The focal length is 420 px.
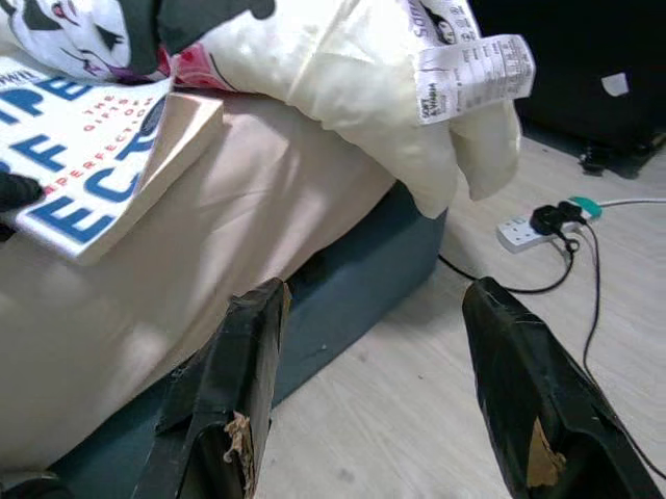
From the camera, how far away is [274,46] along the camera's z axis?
29.4 cm

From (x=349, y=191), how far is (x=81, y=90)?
0.251 m

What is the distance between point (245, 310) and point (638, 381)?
0.722 m

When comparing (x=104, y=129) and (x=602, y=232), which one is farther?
(x=602, y=232)

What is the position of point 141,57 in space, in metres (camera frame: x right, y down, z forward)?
(-0.145, -0.142, 0.318)

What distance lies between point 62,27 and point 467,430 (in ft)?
2.096

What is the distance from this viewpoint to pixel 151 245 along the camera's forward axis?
320 millimetres

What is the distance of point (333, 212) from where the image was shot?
0.435m

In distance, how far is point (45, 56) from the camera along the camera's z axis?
0.335 m

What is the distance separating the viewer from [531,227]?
0.798 m

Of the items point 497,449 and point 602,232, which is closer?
point 497,449

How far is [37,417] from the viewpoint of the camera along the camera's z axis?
0.331 meters

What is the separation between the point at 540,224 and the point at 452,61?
22.42 inches

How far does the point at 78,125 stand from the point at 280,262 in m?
0.201

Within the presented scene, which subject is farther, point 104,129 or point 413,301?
point 413,301

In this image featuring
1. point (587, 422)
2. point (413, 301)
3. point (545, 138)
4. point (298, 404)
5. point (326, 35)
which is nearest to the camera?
point (587, 422)

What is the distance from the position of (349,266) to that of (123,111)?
0.297 m

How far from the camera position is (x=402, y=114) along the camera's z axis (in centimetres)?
30.8

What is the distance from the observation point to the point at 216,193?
1.103ft

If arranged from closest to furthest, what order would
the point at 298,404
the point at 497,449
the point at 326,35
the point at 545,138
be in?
the point at 497,449 → the point at 326,35 → the point at 298,404 → the point at 545,138

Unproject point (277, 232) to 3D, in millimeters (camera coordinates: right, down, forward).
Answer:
(-52, -12, 393)

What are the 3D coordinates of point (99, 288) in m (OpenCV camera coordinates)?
(-0.173, 0.032, 0.312)

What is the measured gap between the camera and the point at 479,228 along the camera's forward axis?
839 millimetres
